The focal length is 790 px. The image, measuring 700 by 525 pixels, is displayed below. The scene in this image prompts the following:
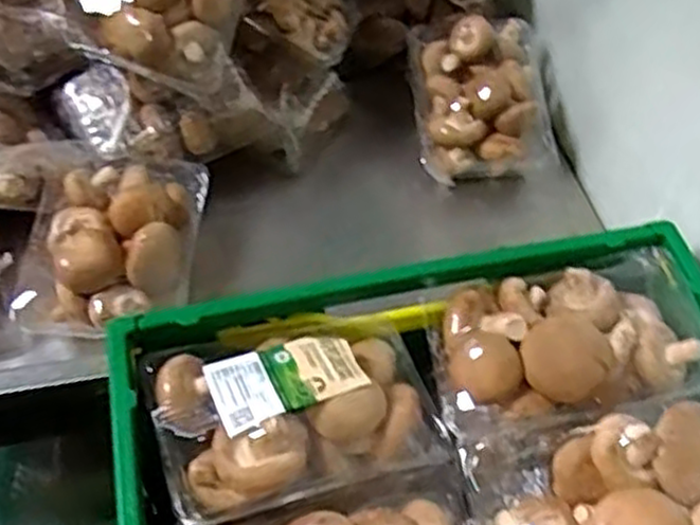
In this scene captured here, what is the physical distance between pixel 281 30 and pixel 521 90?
8.92 inches

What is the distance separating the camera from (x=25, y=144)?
649mm

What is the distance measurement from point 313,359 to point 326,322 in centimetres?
6.5

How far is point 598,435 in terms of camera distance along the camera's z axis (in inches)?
17.76

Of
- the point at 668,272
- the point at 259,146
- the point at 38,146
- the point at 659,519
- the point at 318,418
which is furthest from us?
the point at 259,146

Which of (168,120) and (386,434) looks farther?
(168,120)

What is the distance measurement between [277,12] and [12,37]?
22.4cm

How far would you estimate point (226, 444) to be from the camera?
466 millimetres

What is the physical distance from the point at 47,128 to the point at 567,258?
44.9cm

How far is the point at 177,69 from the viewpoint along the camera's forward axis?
0.661m

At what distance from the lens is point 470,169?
741mm

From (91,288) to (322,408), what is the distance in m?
0.218

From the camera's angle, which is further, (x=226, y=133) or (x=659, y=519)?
(x=226, y=133)

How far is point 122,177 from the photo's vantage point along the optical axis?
25.47 inches

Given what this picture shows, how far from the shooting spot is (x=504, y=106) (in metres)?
0.726

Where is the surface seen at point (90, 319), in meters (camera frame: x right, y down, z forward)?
(-0.187, 0.041, 0.583)

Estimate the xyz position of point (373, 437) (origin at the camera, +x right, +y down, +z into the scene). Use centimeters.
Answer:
(1.4, 10.8, 48.8)

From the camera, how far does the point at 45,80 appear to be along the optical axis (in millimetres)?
718

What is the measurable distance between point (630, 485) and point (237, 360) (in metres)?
0.243

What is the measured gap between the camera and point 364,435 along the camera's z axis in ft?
1.583

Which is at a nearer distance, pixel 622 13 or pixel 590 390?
pixel 590 390

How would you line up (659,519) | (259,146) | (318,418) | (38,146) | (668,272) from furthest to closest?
(259,146), (38,146), (668,272), (318,418), (659,519)

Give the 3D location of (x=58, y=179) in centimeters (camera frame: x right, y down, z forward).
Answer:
(-23.1, -6.6, 64.3)
